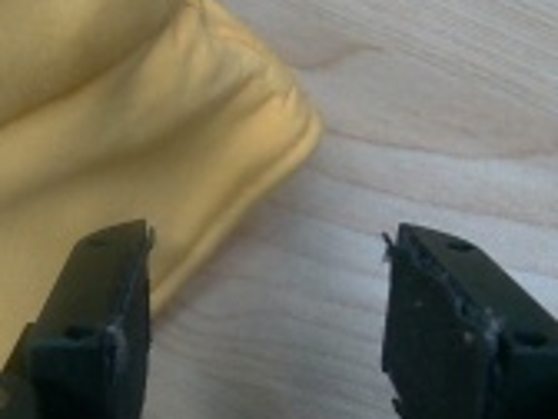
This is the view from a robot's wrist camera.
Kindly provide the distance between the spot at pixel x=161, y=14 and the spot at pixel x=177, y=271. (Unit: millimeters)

About 48 millimeters apart.

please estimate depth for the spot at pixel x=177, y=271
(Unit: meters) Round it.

Around 0.13 meters.

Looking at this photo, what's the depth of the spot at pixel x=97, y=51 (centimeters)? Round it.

It's roughly 10 centimeters from the lens.

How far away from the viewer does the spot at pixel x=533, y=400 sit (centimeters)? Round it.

Maybe 8 centimeters.

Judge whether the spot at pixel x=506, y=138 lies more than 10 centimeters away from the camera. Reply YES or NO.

YES

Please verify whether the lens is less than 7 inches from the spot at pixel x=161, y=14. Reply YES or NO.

YES

